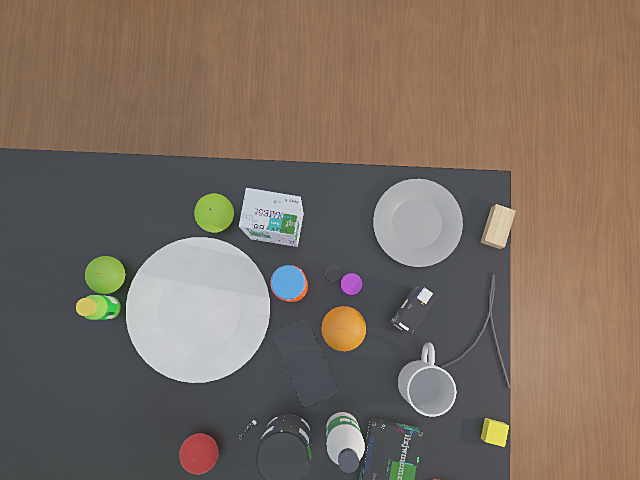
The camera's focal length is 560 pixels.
**Question:** Distance of the bottle at pixel (98, 307) from the lens? Roughly is fine.
**Answer:** 97 cm

**Question:** Tell me how far into the scene the jar at pixel (284, 449) sits, measured from the camera. Roughly is fine.
**Answer:** 88 cm

**Question:** Calculate the distance from the spot at pixel (92, 284) to the jar at pixel (284, 449). Roughly is fine.
**Answer:** 45 cm

**Question:** From where the camera is, is the spot at pixel (175, 20) the more distant one compared to the box at pixel (271, 217)?
**Answer:** yes

**Question:** How much distance separates the camera from the spot at pixel (359, 162)? Roughly is fine.
**Answer:** 179 cm

**Question:** For my depth test, please say which of the spot at pixel (522, 64) and the spot at pixel (92, 284) is the farther object.
**Answer:** the spot at pixel (522, 64)

